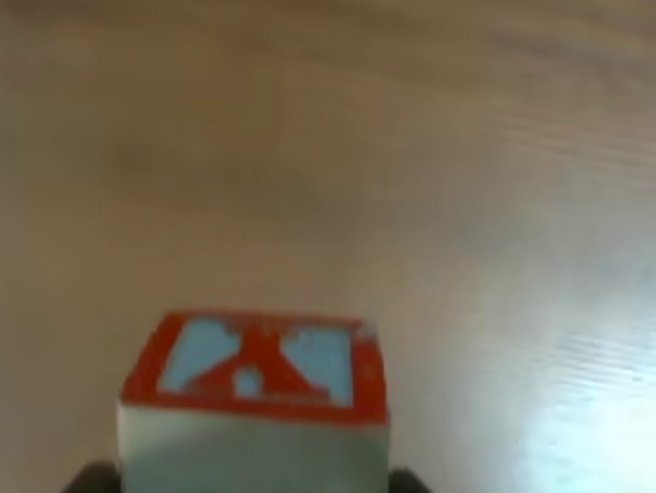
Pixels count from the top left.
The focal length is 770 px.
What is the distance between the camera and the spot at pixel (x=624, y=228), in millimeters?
204 millimetres
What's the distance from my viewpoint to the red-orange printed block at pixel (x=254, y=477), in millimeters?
83 millimetres
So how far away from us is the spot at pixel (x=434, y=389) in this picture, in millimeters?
218 millimetres
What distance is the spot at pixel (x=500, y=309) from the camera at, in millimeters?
210 millimetres
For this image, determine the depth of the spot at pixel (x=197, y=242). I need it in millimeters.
201 millimetres
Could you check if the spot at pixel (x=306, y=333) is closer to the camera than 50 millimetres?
No
